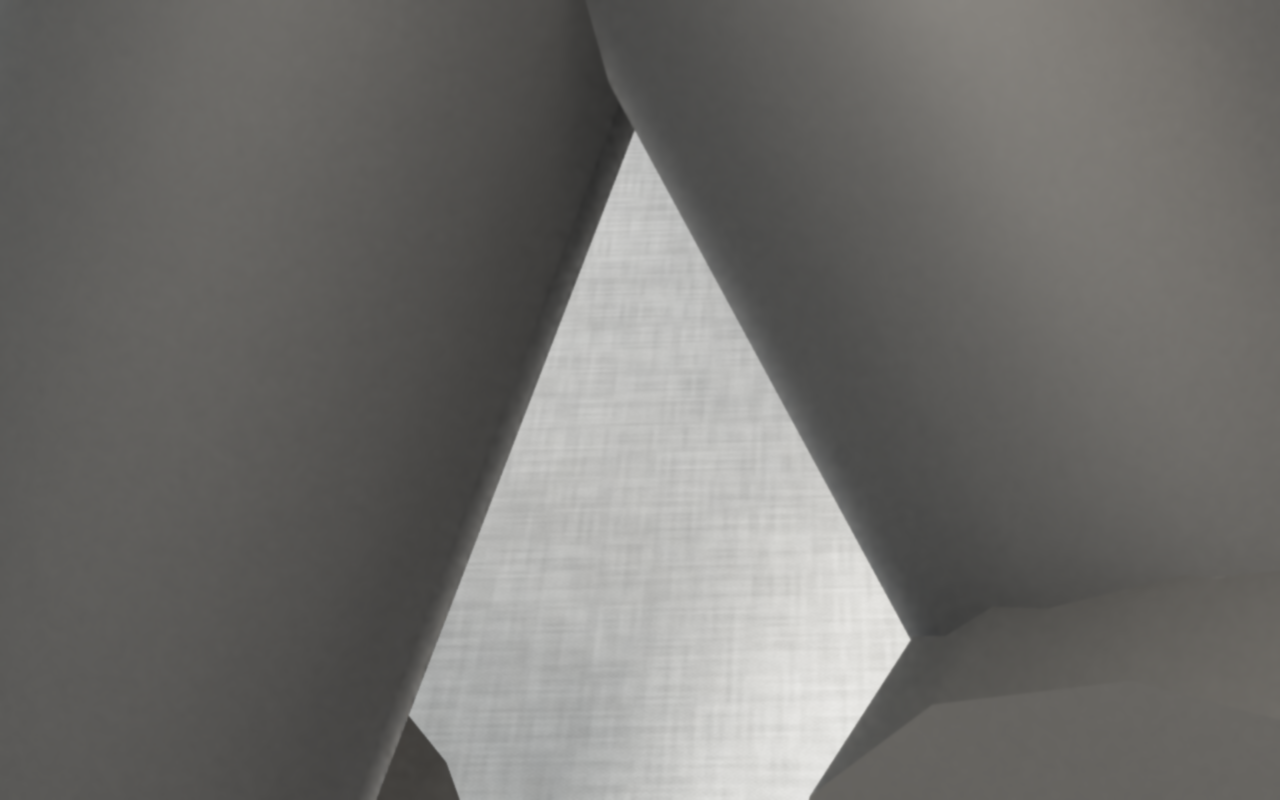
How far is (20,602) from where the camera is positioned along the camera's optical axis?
11.06 inches

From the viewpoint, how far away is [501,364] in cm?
28.0

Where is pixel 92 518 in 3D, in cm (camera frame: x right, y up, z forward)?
(-6.1, -1.3, 27.3)

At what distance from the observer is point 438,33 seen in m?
0.24

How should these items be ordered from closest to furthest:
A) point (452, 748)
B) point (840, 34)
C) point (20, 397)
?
point (840, 34) → point (20, 397) → point (452, 748)

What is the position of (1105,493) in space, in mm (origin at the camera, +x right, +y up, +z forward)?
(46, -9, 243)

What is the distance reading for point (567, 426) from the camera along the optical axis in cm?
70.4

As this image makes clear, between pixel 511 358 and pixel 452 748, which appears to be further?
pixel 452 748

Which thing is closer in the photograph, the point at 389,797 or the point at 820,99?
the point at 820,99

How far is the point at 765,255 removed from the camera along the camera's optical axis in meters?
0.25

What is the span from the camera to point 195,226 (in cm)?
25.4

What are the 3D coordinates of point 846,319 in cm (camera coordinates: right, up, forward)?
(2.1, 0.8, 24.6)

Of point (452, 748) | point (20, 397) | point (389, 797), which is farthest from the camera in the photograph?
point (452, 748)

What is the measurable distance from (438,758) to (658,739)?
8.64 inches

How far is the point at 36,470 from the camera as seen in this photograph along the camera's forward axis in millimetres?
273

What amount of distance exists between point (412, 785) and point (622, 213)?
462mm

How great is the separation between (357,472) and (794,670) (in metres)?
0.34

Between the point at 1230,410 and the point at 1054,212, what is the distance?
0.03 meters

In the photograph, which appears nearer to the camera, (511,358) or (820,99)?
(820,99)

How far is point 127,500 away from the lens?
0.27 metres

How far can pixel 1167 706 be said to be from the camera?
0.23 m

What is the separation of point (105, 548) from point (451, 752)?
31.9cm
